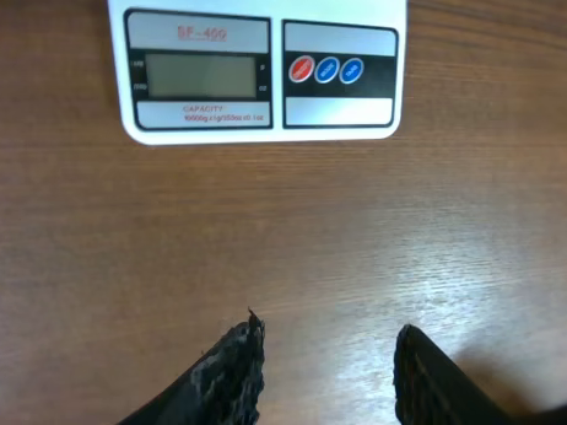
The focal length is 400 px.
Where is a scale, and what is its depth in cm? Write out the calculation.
Pixel: (257, 62)
Opposite edges: (115, 63), (404, 63)
Apparent size = 404 - 115 = 289 px
Actual size: about 15.2 cm
Depth = focal length * actual size / apparent size = 400 * 15.2 / 289 = 21.0 cm
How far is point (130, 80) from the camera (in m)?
0.19
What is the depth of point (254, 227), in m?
0.24
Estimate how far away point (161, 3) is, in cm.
18.5
